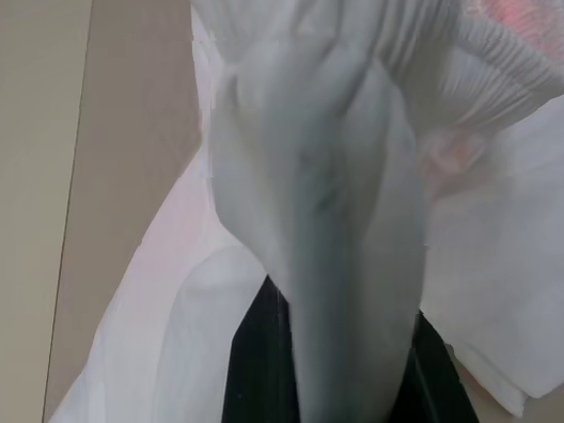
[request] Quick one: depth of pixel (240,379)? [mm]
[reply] Around 63 mm
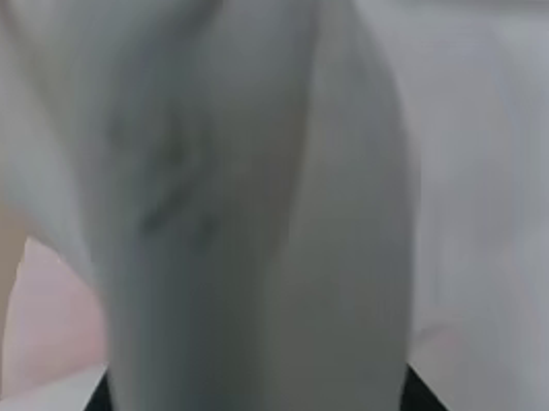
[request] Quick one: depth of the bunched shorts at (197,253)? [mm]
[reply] Around 67 mm
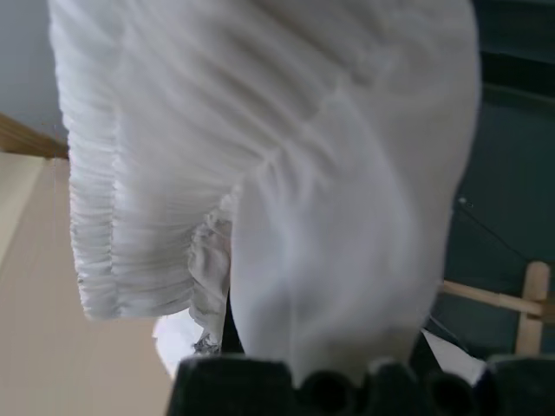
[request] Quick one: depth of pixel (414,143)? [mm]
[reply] Around 130 mm
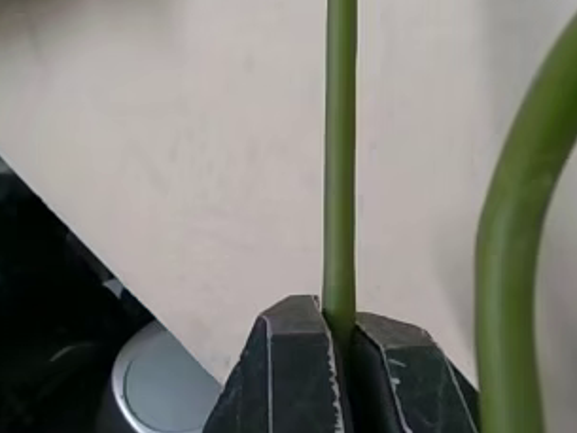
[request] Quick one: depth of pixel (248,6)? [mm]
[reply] Around 177 mm
